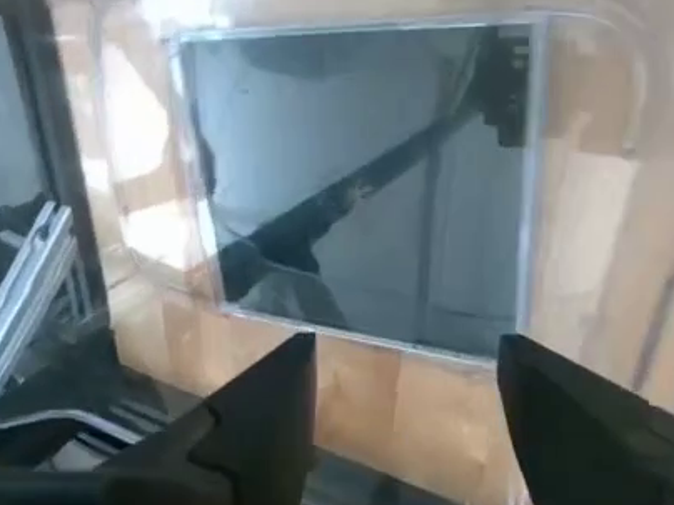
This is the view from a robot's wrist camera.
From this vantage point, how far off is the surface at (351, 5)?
188 mm
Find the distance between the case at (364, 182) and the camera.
211 mm
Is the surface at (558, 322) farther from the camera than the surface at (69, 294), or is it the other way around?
the surface at (69, 294)
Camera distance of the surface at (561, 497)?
76 mm
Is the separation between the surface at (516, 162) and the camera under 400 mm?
yes
